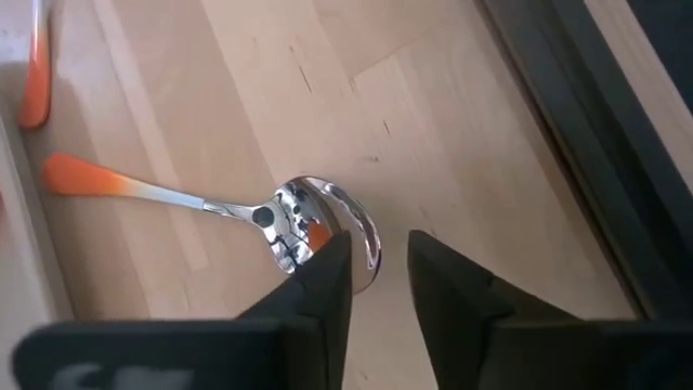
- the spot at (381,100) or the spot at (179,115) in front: the spot at (381,100)
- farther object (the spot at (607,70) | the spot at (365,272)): the spot at (365,272)
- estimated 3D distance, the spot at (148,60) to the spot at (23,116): 8.7 centimetres
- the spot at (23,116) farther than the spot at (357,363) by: 5.1 centimetres
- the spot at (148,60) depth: 17.5 centimetres
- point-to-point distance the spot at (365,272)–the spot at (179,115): 11.7 centimetres
